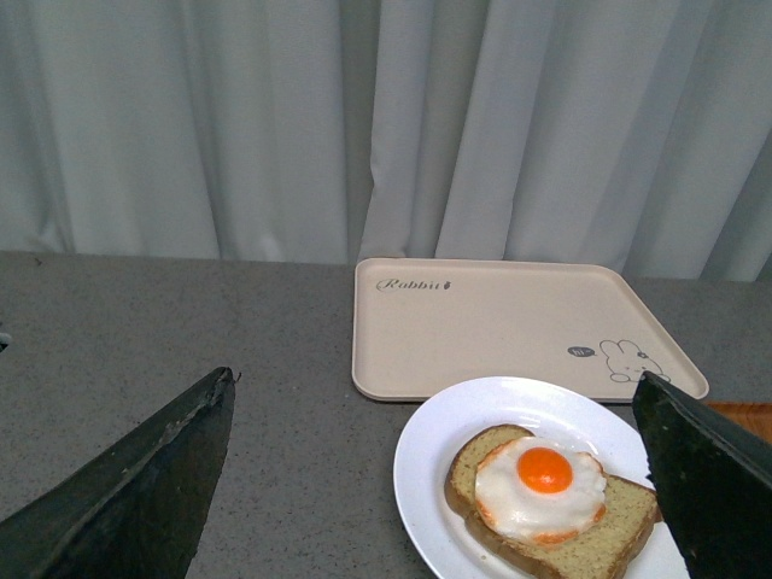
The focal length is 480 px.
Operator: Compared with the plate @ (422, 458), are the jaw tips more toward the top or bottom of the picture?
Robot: Top
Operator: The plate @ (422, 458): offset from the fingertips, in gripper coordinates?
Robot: Right 2.1 cm, down 23.7 cm, forward 19.3 cm
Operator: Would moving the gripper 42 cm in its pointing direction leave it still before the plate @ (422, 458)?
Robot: No
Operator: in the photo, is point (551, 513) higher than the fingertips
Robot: No
